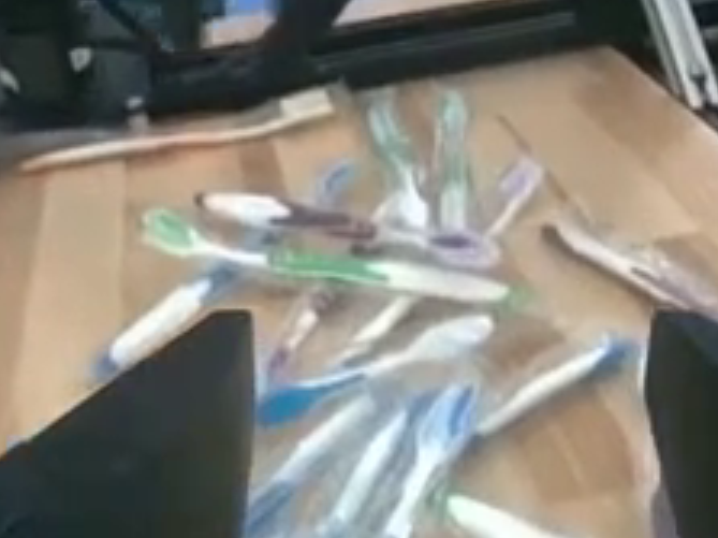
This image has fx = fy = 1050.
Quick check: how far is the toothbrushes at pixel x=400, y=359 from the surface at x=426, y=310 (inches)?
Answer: 1.9 inches
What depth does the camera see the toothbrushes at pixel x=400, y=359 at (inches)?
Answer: 15.5 inches
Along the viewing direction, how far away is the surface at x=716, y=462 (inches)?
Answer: 3.6 inches
